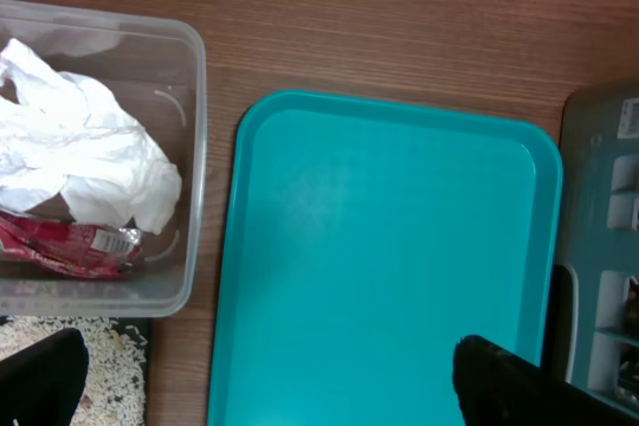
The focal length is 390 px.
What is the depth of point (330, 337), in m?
0.350
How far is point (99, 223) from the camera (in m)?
0.319
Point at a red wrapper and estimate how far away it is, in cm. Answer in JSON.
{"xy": [83, 250], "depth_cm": 30.7}
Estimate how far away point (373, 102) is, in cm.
33.4
